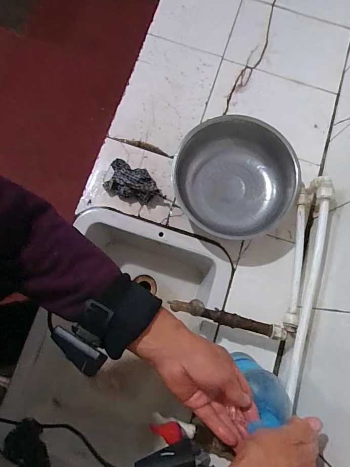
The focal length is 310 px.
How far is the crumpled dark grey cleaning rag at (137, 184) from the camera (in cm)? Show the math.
Endpoints: (111, 175), (164, 196)
True size ≈ 13.0 cm
Size in the image = √((164 - 111)² + (196 - 175)²) = 57 px
Depth = focal length × true size / size in the image = 310 × 13.0 / 57 = 70.7 cm
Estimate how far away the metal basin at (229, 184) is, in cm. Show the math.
Endpoints: (172, 178), (301, 178)
True size ≈ 29.0 cm
Size in the image = 301 - 172 = 129 px
Depth = focal length × true size / size in the image = 310 × 29.0 / 129 = 69.7 cm
